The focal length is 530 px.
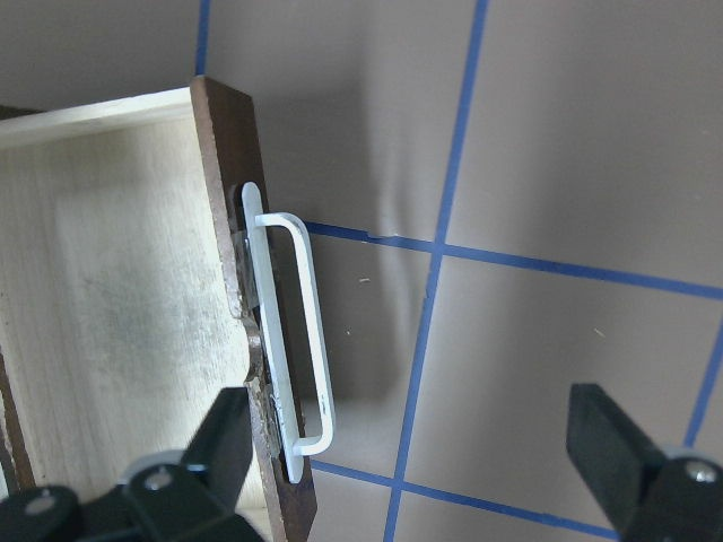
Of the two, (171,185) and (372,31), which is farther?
(372,31)

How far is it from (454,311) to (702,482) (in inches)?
14.61

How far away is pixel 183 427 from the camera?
0.40 m

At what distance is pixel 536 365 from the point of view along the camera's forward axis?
45.9 cm

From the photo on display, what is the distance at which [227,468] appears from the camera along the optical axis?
0.12 m

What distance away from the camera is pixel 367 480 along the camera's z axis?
51.7 cm

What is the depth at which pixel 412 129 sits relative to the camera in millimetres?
442

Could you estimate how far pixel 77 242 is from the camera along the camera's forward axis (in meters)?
0.39

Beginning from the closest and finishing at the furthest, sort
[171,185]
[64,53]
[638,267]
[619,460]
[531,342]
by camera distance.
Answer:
1. [619,460]
2. [171,185]
3. [638,267]
4. [531,342]
5. [64,53]

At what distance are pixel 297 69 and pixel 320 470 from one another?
37.9 centimetres

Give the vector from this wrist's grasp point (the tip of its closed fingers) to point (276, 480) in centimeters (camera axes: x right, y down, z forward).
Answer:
(-7.1, 9.4, 17.2)

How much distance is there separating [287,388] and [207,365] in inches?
2.92

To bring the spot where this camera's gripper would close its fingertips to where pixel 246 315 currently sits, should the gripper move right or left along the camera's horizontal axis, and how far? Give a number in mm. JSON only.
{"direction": "left", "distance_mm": 85}

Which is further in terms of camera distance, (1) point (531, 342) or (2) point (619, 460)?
(1) point (531, 342)

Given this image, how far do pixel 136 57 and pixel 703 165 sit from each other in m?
0.49

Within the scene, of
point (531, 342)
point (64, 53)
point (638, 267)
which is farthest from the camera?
point (64, 53)

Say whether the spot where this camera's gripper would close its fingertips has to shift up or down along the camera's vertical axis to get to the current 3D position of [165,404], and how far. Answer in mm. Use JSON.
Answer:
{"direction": "down", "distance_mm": 65}

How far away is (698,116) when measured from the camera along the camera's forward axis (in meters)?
0.40

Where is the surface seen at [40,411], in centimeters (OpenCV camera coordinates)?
(-26.2, 11.3, 41.8)

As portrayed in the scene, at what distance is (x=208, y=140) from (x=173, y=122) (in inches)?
3.42

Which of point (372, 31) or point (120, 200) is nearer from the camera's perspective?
point (120, 200)

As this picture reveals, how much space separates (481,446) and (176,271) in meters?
0.31

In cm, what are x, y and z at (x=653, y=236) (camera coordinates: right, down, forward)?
(22.5, -2.6, 41.8)

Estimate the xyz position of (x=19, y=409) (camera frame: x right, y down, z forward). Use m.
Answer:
(-0.280, 0.112, 0.419)

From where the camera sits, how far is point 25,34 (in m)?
0.50

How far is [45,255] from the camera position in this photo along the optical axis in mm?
391

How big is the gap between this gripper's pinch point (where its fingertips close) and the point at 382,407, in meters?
0.35
